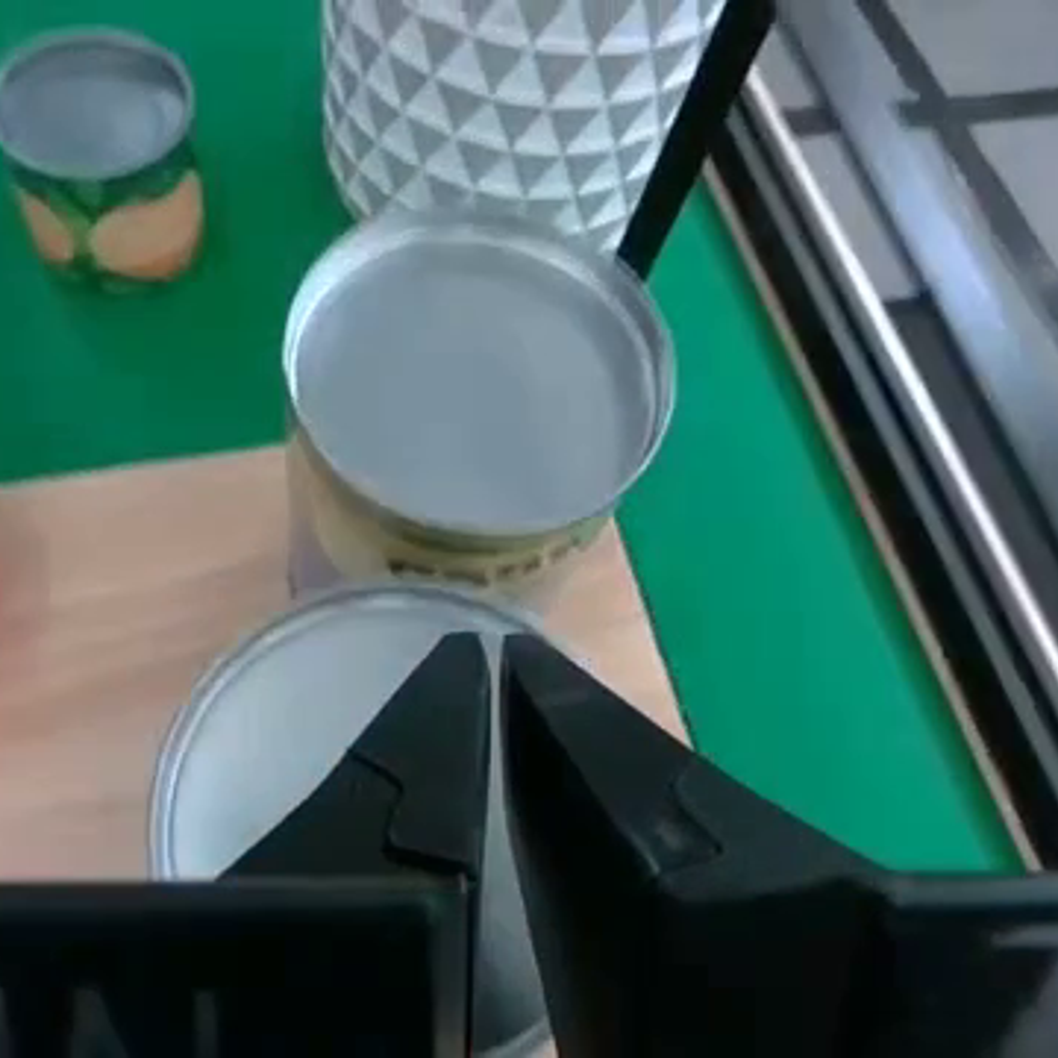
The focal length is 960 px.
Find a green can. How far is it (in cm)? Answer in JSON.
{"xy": [89, 101], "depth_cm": 29.5}
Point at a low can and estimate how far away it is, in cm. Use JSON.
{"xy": [280, 709], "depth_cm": 13.8}
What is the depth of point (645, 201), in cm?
21.3
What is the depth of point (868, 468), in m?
0.333
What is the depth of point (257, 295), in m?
0.336
